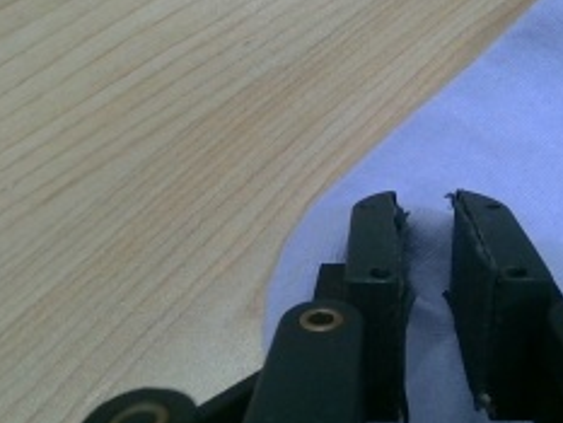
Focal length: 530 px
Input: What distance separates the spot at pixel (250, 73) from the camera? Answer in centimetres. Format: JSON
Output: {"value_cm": 14.7}
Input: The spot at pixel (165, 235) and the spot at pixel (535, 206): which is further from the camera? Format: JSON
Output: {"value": "spot at pixel (165, 235)"}
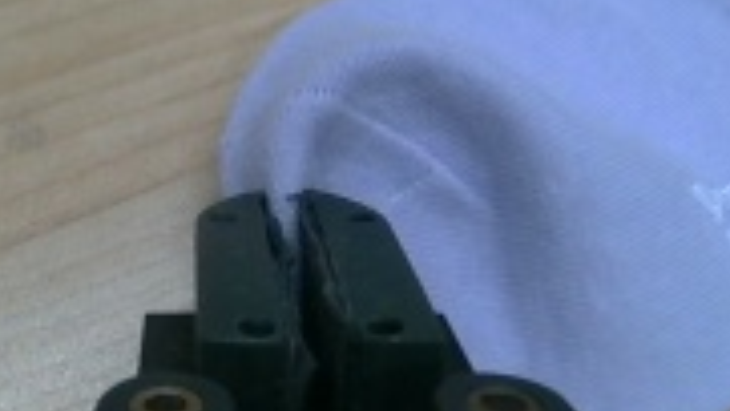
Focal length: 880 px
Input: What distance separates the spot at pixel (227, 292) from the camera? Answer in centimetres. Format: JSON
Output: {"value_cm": 8.2}
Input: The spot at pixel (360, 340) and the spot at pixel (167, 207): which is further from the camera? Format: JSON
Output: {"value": "spot at pixel (167, 207)"}
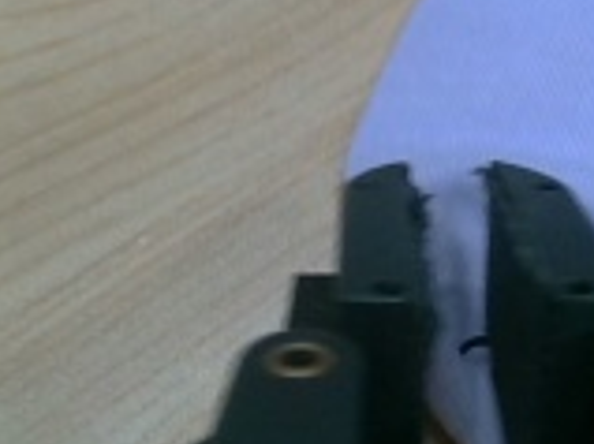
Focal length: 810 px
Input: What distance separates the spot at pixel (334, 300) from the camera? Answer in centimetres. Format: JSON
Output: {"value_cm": 7.8}
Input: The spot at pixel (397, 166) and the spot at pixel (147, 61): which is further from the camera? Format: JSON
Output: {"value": "spot at pixel (147, 61)"}
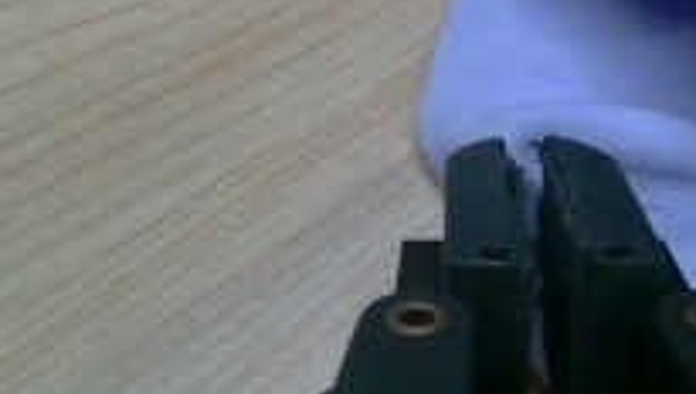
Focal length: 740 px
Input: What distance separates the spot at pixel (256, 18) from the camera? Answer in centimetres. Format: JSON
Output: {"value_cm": 13.3}
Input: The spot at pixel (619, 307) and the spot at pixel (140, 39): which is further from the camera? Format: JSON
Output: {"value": "spot at pixel (140, 39)"}
